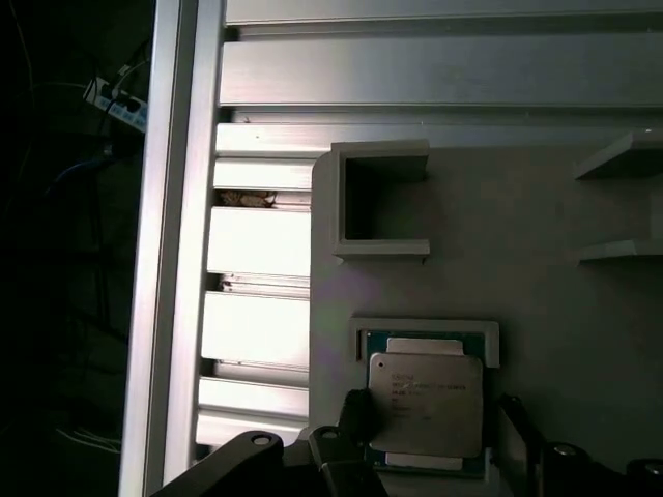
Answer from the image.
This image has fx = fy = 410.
Operator: Work out how far the spot at pixel (556,187) is from the camera's viewpoint.
Robot: Estimated at 160 mm.
Operator: Using depth, how far is the spot at pixel (89,295) from the spot at pixel (319,100)?
Robot: Around 1108 mm.
Operator: Compute the depth of the grey holder @ (498,238) in camera coordinates.
Robot: 163 mm.
Operator: Point to the cpu, then give the depth in mm.
Robot: (426,402), 148 mm
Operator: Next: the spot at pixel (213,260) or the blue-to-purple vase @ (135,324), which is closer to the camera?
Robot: I can't spot any blue-to-purple vase.
